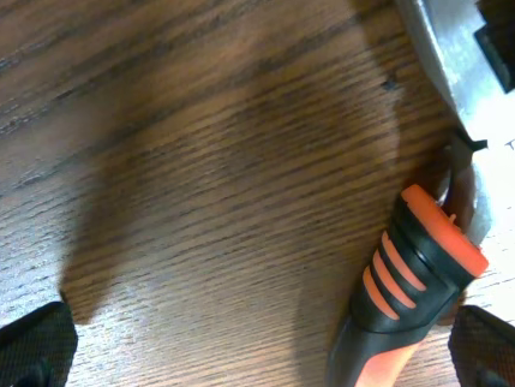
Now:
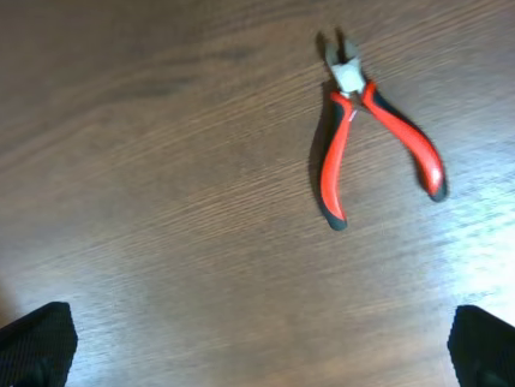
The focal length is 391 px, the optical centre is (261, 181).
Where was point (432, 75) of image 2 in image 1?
out of view
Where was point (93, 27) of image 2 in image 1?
out of view
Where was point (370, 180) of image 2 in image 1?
out of view
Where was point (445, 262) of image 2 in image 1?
out of view
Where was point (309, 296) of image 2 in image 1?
out of view
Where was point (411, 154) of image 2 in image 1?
out of view
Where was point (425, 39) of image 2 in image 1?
out of view
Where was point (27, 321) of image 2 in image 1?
on the gripper
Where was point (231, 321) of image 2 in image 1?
out of view
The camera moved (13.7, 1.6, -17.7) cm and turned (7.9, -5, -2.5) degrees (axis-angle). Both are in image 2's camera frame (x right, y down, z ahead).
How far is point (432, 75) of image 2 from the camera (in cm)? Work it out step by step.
Same point in image 1: out of view, so can't triangulate
Estimated depth ≈ 21.0 cm
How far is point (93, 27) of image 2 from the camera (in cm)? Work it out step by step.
Same point in image 1: out of view, so can't triangulate
Estimated depth ≈ 22.1 cm
